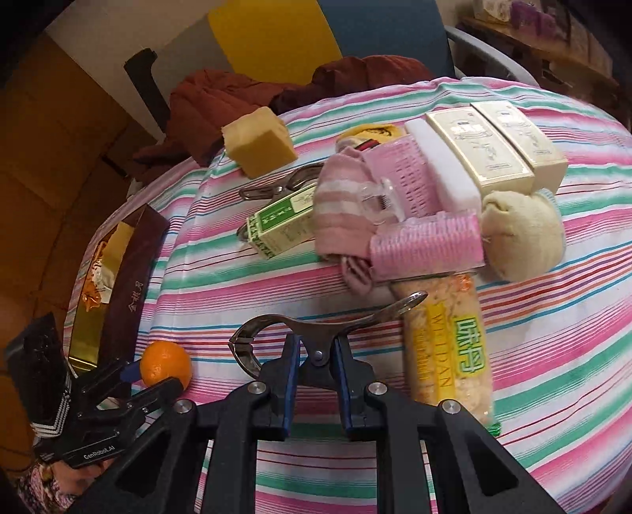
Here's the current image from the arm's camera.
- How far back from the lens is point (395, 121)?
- Looks like 231 millimeters.
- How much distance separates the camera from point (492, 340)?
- 122 millimeters or so.
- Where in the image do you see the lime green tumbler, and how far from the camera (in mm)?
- I can't see the lime green tumbler here.
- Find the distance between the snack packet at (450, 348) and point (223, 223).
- Close to 253 millimeters.
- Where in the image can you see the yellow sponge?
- (259, 148)
